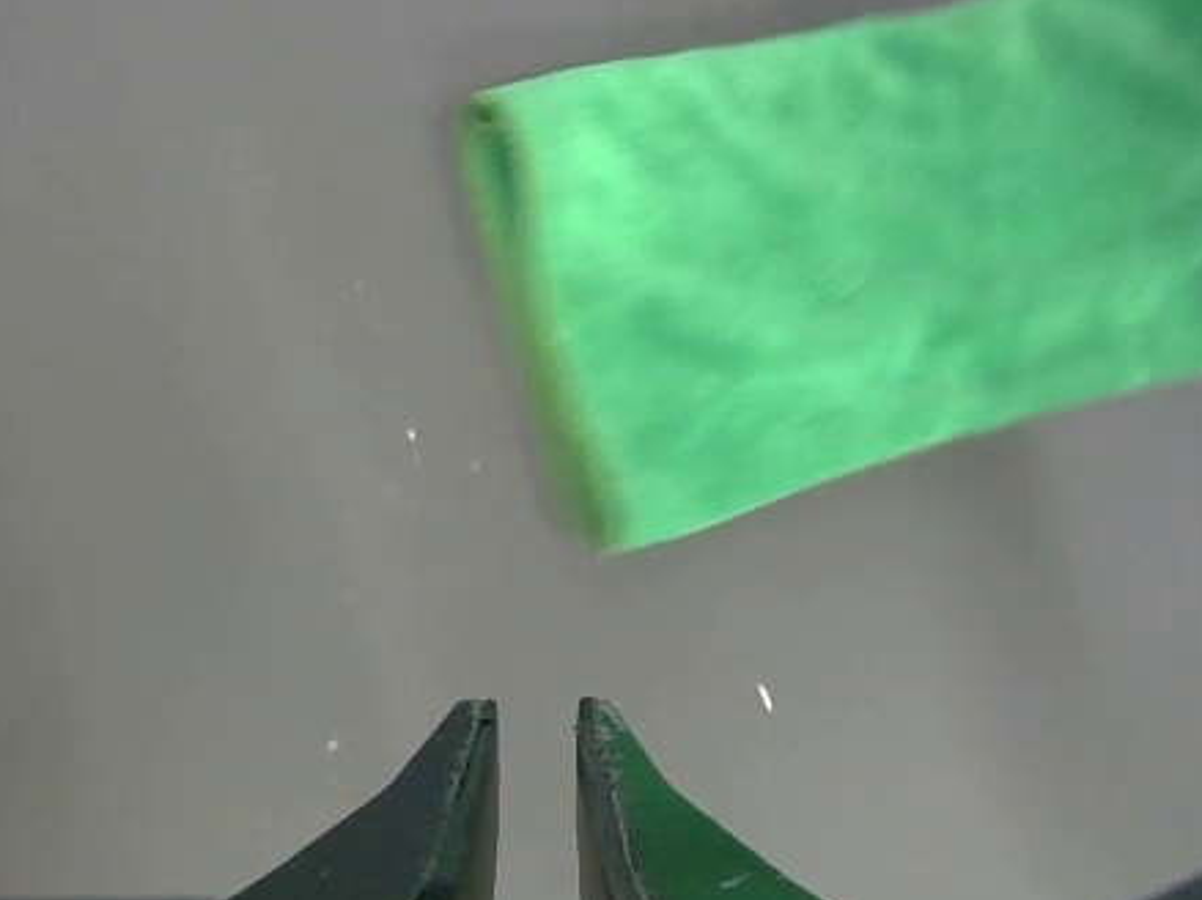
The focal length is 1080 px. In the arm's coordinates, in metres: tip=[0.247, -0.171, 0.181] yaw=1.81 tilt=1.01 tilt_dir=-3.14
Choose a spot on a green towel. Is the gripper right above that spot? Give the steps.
Green towel: at (802, 259)
Spot straight below the gripper: (336, 709)
Gap right in the picture: about 0.152 m
Gap up in the picture: about 0.149 m
Picture right, in the arm's axes = (cos(yaw), sin(yaw)) = (cos(1.81), sin(1.81)) = (-0.237, 0.972)
Picture up, in the arm's axes = (-sin(yaw), cos(yaw)) = (-0.972, -0.237)
Move = gap right * picture right + gap up * picture up = 0.152 * (-0.237, 0.972) + 0.149 * (-0.972, -0.237) = (-0.181, 0.112) m
New position = tip + move = (0.247, -0.171) + (-0.181, 0.112) = (0.066, -0.059) m
Length of the move = sqrt((-0.181)^2 + 0.112^2) = 0.213 m
Lined up (within 0.02 m)? 0.213 >= 0.02, so no
